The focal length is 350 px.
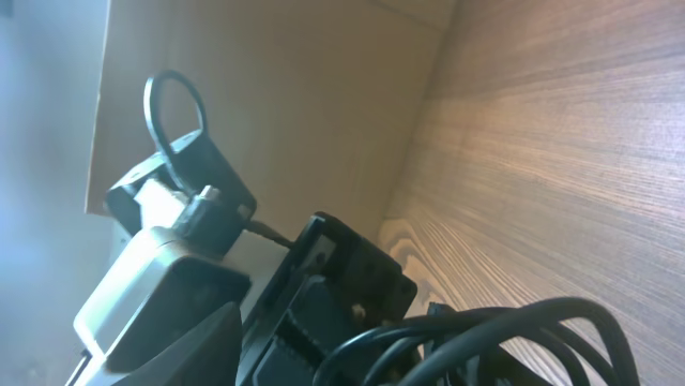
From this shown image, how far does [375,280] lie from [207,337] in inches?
4.61

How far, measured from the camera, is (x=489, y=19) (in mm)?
637

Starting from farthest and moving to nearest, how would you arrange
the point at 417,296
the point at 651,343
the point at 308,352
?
the point at 417,296, the point at 651,343, the point at 308,352

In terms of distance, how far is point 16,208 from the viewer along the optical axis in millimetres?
921

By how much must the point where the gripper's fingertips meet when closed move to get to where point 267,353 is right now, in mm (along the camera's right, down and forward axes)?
(-28, 29, 42)

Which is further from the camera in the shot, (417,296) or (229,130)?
(229,130)

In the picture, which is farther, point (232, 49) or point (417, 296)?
point (232, 49)

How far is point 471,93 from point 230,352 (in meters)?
0.655

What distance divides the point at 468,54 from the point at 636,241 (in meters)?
0.498

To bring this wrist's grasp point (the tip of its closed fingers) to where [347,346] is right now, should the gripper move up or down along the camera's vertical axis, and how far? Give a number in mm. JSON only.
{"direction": "down", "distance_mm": 20}

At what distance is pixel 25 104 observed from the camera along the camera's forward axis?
0.857 m

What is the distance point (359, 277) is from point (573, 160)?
13.33 inches

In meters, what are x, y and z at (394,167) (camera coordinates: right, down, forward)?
(0.140, -0.061, 0.882)

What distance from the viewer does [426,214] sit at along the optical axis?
27.15 inches

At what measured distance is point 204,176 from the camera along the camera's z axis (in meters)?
0.193

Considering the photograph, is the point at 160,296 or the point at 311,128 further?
the point at 311,128

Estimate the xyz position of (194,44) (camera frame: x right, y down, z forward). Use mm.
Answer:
(-328, -333, 782)

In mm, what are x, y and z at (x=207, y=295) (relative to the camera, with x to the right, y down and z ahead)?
(-47, 37, 124)

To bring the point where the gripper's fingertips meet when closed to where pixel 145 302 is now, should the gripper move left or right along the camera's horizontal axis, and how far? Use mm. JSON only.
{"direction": "left", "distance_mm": 60}

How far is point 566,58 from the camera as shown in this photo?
17.07 inches

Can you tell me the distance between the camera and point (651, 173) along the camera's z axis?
304mm

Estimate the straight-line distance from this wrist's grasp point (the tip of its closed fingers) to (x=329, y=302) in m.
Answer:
0.041

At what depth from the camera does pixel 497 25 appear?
0.609 meters

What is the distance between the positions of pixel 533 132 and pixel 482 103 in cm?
15.6

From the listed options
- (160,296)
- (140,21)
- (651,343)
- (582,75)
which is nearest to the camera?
(160,296)

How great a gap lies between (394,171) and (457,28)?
35.3 cm

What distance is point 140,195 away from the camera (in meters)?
0.192
